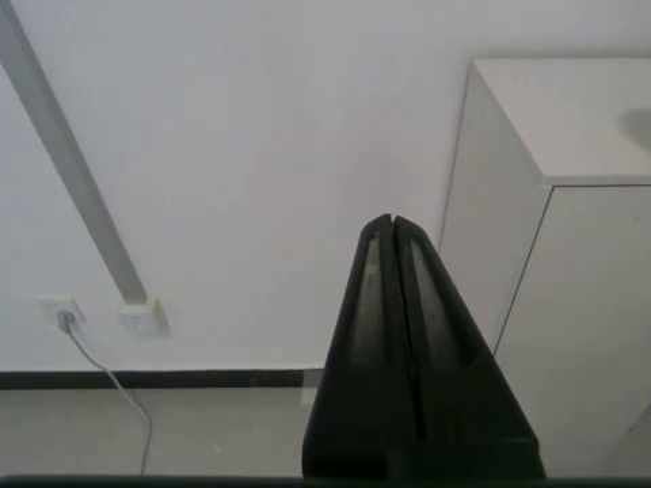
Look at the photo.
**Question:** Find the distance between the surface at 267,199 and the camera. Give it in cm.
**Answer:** 76.3

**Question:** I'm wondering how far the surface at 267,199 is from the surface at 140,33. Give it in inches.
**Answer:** 11.8

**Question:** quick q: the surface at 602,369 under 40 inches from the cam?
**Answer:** yes

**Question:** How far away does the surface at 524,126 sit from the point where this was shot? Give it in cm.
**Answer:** 42.3

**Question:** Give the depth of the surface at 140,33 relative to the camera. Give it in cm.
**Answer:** 60.1

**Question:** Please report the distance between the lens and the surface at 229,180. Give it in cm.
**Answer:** 74.2

